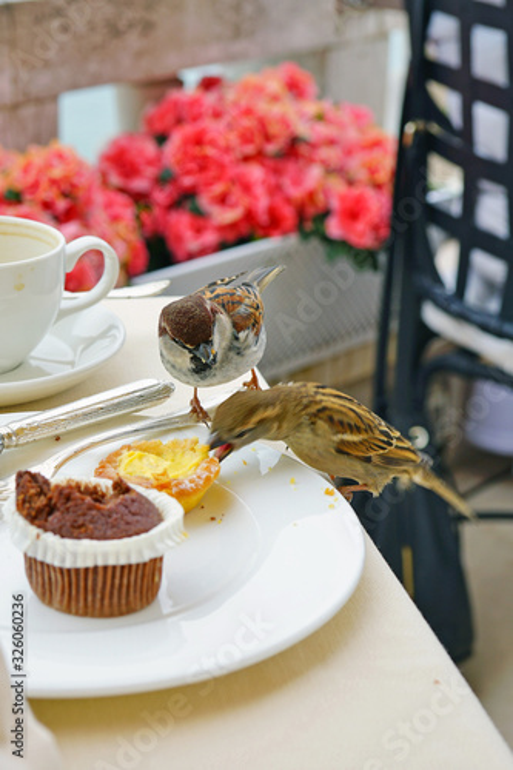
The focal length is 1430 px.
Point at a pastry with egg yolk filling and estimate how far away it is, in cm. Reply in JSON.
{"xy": [165, 467], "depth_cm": 67.1}
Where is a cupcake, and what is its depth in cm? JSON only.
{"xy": [93, 542], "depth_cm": 57.7}
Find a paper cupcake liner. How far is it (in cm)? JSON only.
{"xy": [96, 587], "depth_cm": 57.9}
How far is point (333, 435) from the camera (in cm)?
66.0
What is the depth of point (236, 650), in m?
0.57
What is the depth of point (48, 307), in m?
0.78
